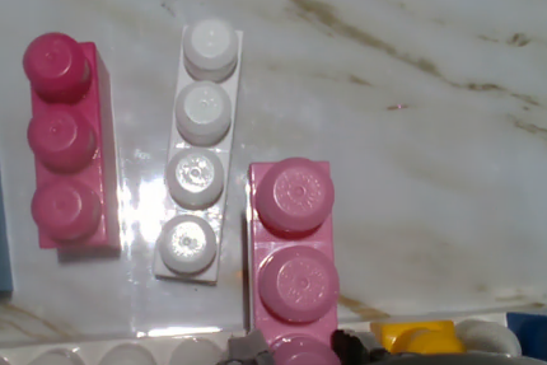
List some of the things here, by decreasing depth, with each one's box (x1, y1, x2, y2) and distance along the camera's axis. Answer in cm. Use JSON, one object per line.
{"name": "white toy block", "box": [154, 19, 243, 284], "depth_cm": 27.1}
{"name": "white toy block", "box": [455, 319, 522, 356], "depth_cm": 25.3}
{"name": "yellow toy block", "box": [370, 320, 466, 354], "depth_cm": 23.4}

